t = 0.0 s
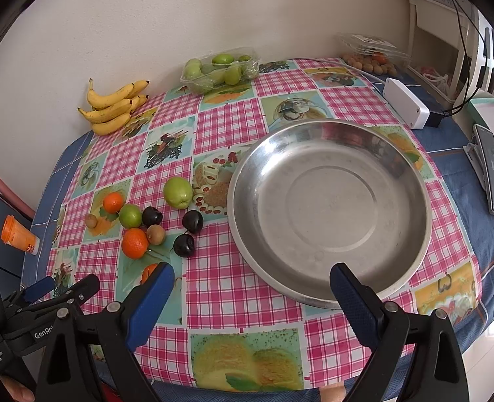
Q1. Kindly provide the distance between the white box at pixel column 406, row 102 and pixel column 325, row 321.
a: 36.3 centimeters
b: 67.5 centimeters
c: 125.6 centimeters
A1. a: 36.3 centimeters

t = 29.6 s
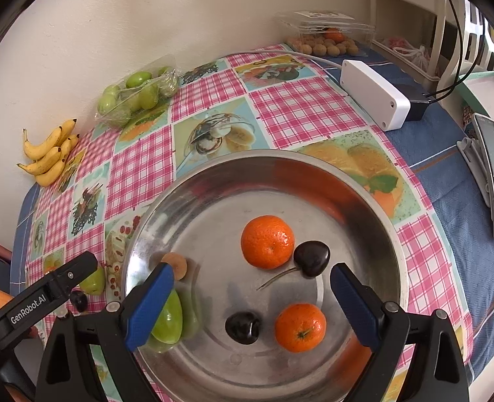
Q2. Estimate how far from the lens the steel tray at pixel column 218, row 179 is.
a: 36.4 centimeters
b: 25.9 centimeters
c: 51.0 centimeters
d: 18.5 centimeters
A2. d: 18.5 centimeters

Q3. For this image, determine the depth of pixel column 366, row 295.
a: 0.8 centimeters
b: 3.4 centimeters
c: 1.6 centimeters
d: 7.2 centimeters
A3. d: 7.2 centimeters

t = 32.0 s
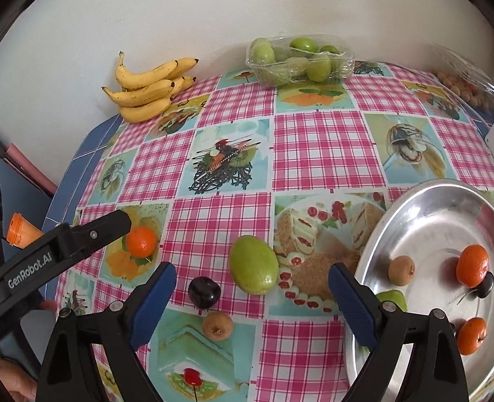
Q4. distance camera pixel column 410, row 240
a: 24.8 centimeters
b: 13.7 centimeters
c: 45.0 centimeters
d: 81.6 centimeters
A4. b: 13.7 centimeters

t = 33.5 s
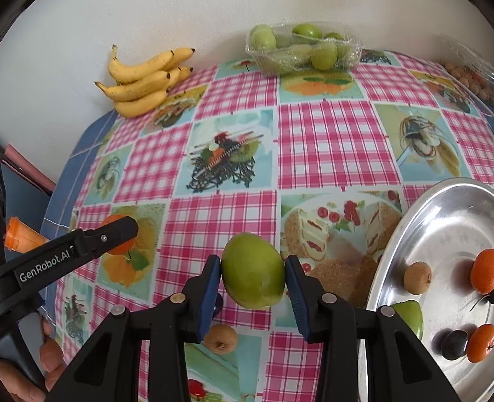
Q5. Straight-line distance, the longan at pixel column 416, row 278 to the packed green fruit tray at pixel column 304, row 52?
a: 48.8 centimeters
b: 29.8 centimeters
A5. b: 29.8 centimeters

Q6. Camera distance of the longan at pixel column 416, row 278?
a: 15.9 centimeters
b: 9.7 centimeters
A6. b: 9.7 centimeters

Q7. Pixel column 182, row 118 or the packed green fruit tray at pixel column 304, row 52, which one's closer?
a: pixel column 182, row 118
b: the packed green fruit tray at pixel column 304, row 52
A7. b: the packed green fruit tray at pixel column 304, row 52

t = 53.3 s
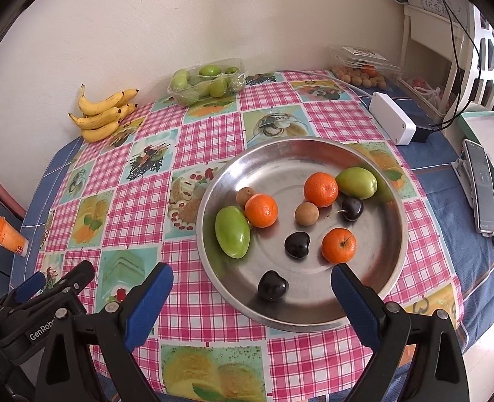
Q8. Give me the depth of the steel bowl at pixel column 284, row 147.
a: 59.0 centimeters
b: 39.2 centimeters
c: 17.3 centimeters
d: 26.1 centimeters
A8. d: 26.1 centimeters

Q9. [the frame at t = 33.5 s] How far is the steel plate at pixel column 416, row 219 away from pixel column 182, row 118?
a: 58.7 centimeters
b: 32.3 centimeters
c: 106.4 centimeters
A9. b: 32.3 centimeters

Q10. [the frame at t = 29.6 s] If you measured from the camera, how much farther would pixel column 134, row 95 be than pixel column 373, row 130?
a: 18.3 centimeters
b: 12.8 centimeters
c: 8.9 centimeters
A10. c: 8.9 centimeters

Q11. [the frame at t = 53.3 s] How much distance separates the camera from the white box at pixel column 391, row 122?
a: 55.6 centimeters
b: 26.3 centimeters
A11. b: 26.3 centimeters

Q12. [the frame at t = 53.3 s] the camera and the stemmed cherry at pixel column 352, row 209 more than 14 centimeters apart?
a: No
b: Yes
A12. b: Yes

